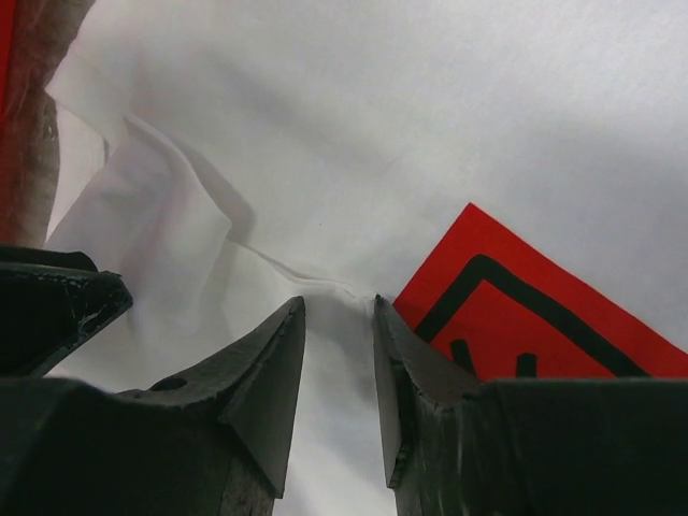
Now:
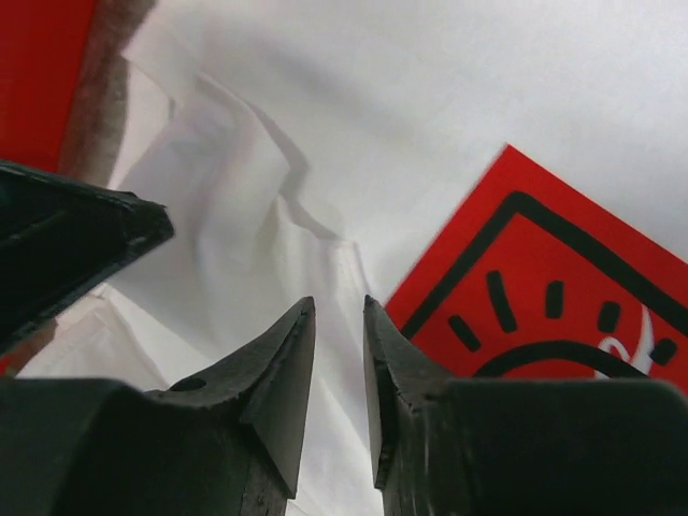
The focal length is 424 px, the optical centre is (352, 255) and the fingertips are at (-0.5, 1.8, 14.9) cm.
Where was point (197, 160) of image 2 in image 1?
[132, 213]
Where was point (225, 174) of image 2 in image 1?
[161, 231]
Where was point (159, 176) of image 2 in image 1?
[92, 232]
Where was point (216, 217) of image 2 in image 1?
[154, 281]
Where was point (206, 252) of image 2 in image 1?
[145, 320]
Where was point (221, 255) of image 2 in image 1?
[162, 322]
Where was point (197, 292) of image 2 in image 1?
[139, 360]
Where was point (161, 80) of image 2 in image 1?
[90, 118]
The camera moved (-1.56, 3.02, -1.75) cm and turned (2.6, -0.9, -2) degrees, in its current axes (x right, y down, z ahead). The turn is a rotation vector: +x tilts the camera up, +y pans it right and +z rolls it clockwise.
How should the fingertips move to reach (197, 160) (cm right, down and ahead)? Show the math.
Same point in image 1: (132, 213)
Lens distortion: small
With the camera's turn undone = (132, 213) rotated by (-2.6, 0.9, 2) degrees = (142, 225)
Shift in y = 225 - 160 = 65 px
Pixels from centre = 225 - 255 = -30 px
Depth = (focal length * move down - pixels from centre * move ahead) / shift = (424 * 3.02 - (-30) * (-1.75)) / 65 = (1280.48 - 52.5) / 65 = 1227.98 / 65 = 18.9 cm
Right of the camera = (x - centre x) * depth / focal length = (197 - 352) * 18.9 / 424 = -6.9 cm
Down from the camera = (y - centre y) * depth / focal length = (160 - 255) * 18.9 / 424 = -4.2 cm
From the fingertips = (right, down, depth) - fingertips = (-6.9, -4.2, 18.9) - (-0.5, 1.8, 14.9) = (-6.4, -6.0, 4.0) cm
Between the fingers? no
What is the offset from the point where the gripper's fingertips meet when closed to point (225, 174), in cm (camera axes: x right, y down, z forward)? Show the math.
Same point in image 1: (161, 231)
Lens distortion: small
With the camera's turn undone = (161, 231) rotated by (-2.6, 0.9, 2) degrees = (170, 244)
Shift in y = 244 - 174 = 70 px
Pixels from centre = 244 - 255 = -11 px
Depth = (focal length * move down - pixels from centre * move ahead) / shift = (424 * 3.02 - (-11) * (-1.75)) / 70 = (1280.48 - 19.25) / 70 = 1261.23 / 70 = 18.0 cm
Right of the camera = (x - centre x) * depth / focal length = (225 - 352) * 18.0 / 424 = -5.4 cm
Down from the camera = (y - centre y) * depth / focal length = (174 - 255) * 18.0 / 424 = -3.4 cm
From the fingertips = (right, down, depth) - fingertips = (-5.4, -3.4, 18.0) - (-0.5, 1.8, 14.9) = (-4.9, -5.2, 3.1) cm
Between the fingers? no
